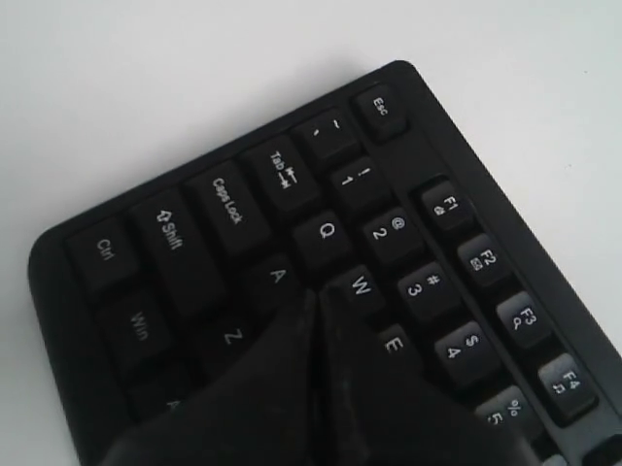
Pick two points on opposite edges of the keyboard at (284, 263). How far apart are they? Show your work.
Real size ≈ 15.4 cm
Endpoints: (29, 263), (553, 263)
Size in pixels = 553 − 29 = 524 px
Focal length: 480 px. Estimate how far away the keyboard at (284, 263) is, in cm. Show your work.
Distance from the camera = focal length × real size ÷ size in pixels = 480 × 15.4 ÷ 524 = 14.1 cm
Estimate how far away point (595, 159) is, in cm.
17.5
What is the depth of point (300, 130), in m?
0.152
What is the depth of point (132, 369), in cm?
13.1
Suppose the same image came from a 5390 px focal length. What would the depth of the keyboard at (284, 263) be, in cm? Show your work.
Distance from the camera = focal length × real size ÷ size in pixels = 5390 × 15.4 ÷ 524 = 158.4 cm
